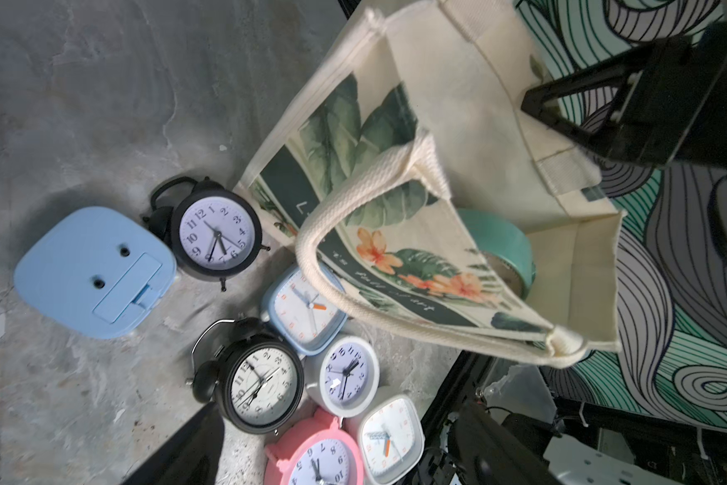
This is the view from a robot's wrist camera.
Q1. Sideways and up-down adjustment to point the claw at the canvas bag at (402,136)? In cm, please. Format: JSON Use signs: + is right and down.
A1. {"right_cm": 3.0, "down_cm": -7.4}

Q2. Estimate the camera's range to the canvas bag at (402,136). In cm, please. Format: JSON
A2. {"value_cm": 13.4}

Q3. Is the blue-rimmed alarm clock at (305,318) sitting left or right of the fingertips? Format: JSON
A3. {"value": "left"}

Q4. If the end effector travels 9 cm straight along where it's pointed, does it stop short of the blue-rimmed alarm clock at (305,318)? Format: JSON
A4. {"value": true}

